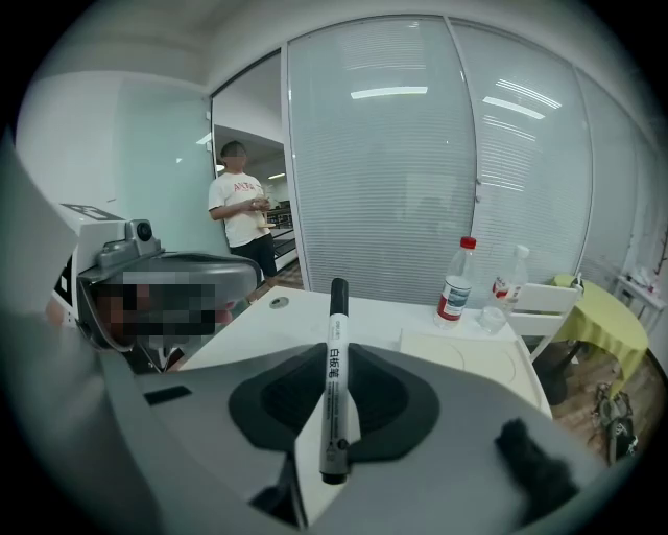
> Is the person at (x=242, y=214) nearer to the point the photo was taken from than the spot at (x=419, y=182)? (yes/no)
No.
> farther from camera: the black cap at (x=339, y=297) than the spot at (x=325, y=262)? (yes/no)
No.
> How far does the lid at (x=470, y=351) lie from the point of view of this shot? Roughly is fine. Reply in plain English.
Seen from the camera, the lid at (x=470, y=351) lies at a depth of 21 cm.
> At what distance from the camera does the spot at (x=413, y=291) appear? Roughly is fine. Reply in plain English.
From the viewpoint of this photo, the spot at (x=413, y=291) is 100 cm away.
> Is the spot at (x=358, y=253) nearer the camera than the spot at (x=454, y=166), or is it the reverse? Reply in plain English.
Measured from the camera, the closer of the spot at (x=358, y=253) and the spot at (x=454, y=166) is the spot at (x=454, y=166).
